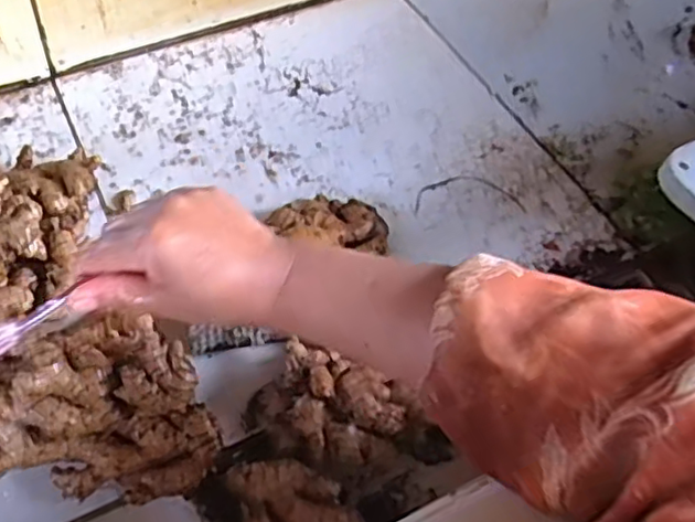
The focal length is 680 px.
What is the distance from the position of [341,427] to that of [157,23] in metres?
0.433

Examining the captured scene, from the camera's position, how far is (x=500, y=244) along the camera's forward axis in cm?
60.8

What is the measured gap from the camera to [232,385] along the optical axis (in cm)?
50.5

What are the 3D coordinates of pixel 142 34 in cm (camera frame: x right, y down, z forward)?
(-20.9, -23.1, 65.4)

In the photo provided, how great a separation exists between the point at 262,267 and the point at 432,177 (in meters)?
0.308

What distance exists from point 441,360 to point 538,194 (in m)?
0.349

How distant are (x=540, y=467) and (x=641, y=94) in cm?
52.7

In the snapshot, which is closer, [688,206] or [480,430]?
[480,430]

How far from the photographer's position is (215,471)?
0.483m

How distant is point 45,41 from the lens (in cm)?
59.3

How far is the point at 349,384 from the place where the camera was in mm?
473

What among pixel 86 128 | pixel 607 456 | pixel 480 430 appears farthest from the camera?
pixel 86 128

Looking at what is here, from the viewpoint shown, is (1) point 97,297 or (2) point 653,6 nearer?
(1) point 97,297

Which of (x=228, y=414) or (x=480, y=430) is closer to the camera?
(x=480, y=430)

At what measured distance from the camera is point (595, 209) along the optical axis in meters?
0.644

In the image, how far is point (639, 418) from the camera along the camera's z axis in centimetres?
29.6

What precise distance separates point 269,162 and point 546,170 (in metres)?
0.255

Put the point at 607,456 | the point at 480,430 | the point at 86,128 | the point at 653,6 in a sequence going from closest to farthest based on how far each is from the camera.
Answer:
the point at 607,456 < the point at 480,430 < the point at 86,128 < the point at 653,6

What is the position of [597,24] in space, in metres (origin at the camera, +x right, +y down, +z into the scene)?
(0.273, -0.264, 0.779)

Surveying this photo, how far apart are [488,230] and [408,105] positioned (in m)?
0.152

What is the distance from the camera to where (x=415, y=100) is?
2.230 feet

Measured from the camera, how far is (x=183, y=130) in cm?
62.0

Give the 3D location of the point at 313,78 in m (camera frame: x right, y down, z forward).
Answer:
(-0.034, -0.185, 0.679)
